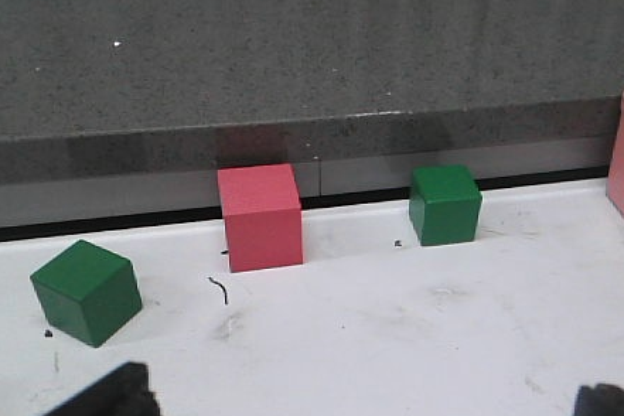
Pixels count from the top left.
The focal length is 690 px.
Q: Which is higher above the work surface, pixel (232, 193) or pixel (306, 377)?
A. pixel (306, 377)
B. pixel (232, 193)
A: B
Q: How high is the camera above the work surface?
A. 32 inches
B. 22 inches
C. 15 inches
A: C
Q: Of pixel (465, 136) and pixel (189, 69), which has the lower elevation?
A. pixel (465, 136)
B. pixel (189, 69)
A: A
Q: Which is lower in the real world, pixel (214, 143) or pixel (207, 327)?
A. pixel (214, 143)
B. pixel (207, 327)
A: B
